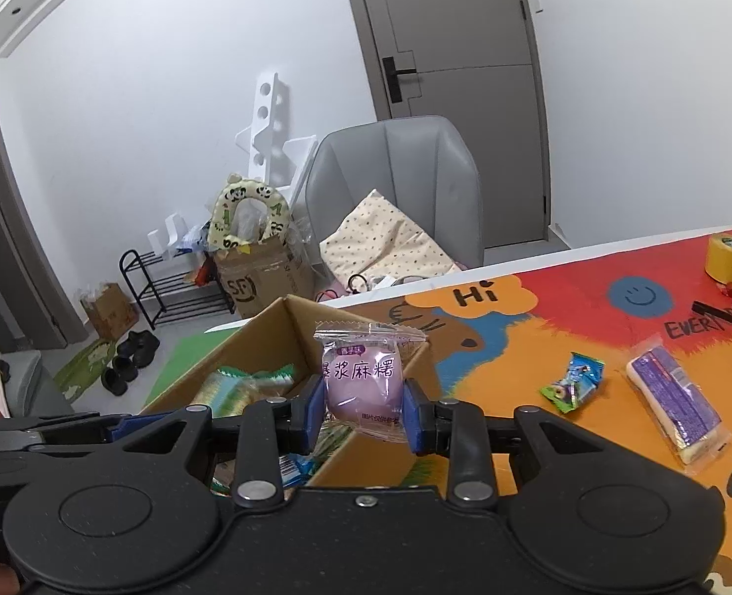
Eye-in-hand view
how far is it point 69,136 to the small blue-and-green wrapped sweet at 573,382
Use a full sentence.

The distance separating point 69,136 and the small blue-and-green wrapped sweet at 573,382 is roughly 8.7 feet.

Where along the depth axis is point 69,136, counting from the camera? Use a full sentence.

The camera's distance to point 69,136 comes out to 5.2 feet.

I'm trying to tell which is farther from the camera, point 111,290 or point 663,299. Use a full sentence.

Seen from the camera, of point 111,290 and point 663,299 the further one is point 111,290.

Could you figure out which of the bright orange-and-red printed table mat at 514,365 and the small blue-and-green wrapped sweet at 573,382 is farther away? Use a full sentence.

Between the small blue-and-green wrapped sweet at 573,382 and the bright orange-and-red printed table mat at 514,365, the one that lies farther from the camera is the bright orange-and-red printed table mat.

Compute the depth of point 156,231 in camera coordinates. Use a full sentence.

Point 156,231 appears at a camera distance of 5.6 feet.

